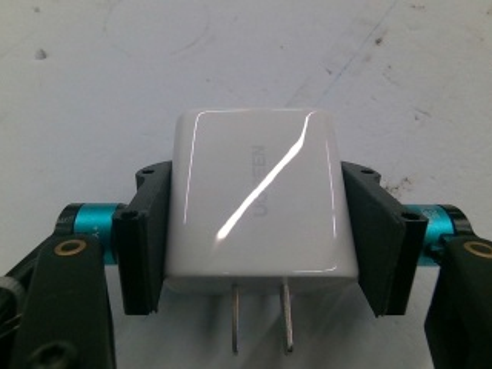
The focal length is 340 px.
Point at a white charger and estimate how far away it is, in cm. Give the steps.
Pixel: (262, 240)
Opposite edges: (168, 230), (351, 230)
Size in the image = 351 - 168 = 183 px
Real size ≈ 4.1 cm
Distance = focal length * real size / size in the image = 340 * 4.1 / 183 = 7.6 cm
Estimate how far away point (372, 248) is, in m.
0.072
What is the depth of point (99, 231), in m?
0.072
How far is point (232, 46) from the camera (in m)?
0.148
